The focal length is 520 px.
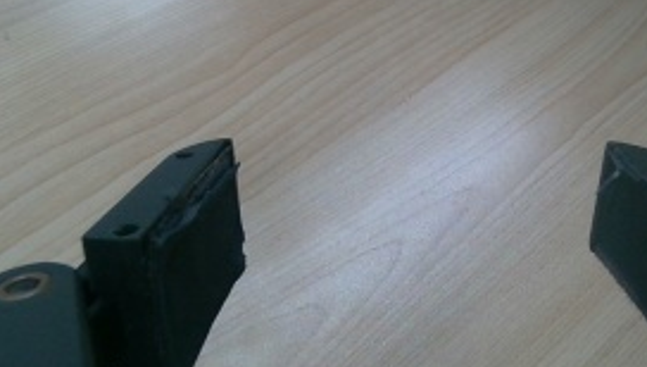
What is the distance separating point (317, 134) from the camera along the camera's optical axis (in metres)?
0.236

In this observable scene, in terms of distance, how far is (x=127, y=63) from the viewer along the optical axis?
0.863ft

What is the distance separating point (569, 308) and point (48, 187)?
217 mm

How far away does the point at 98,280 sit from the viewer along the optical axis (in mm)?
78

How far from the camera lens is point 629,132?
0.749 feet

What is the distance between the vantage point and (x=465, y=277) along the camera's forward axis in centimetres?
19.8

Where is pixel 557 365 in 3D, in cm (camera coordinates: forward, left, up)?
(17.9, -8.5, -6.6)

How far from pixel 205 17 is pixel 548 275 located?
21.0cm

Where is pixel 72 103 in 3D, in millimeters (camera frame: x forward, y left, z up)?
(252, 114, 37)

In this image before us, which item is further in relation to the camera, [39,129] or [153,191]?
[39,129]

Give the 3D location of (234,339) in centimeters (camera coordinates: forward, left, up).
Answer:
(19.2, 3.1, -5.6)

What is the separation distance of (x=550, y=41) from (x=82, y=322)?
0.852 ft

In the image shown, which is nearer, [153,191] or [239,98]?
[153,191]

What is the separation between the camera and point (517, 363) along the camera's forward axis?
18.0 centimetres

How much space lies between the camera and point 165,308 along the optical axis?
7.9cm

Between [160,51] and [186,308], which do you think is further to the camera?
[160,51]

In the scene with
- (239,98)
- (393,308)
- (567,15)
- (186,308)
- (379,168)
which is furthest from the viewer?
(567,15)

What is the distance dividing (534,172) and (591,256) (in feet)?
0.142

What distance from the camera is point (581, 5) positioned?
27.3 cm

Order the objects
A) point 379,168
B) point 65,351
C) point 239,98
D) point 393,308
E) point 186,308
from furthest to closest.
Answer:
point 239,98 > point 379,168 > point 393,308 > point 186,308 > point 65,351

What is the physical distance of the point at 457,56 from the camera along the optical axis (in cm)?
25.7

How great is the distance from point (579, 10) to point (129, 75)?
0.780ft

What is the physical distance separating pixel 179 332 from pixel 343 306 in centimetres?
11.8
